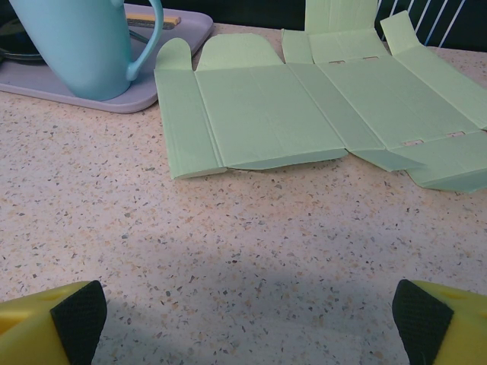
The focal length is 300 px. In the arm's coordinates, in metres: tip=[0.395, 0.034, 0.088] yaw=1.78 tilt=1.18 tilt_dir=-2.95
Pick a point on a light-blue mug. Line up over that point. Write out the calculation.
Light-blue mug: at (87, 42)
Spot straight below the gripper: (243, 355)
Error right in the picture: about -0.128 m
Error up in the picture: about 0.207 m
Picture right, in the arm's axes = (cos(yaw), sin(yaw)) = (cos(1.78), sin(1.78)) = (-0.208, 0.978)
Picture up, in the arm's axes = (-sin(yaw), cos(yaw)) = (-0.978, -0.208)
Move = error right * picture right + error up * picture up = -0.128 * (-0.208, 0.978) + 0.207 * (-0.978, -0.208) = (-0.176, -0.168) m
New position = tip + move = (0.395, 0.034) + (-0.176, -0.168) = (0.219, -0.134) m
Distance to move = sqrt((-0.176)^2 + (-0.168)^2) = 0.243 m
Lined up before the move (within 0.02 m)? 0.243 >= 0.02, so no
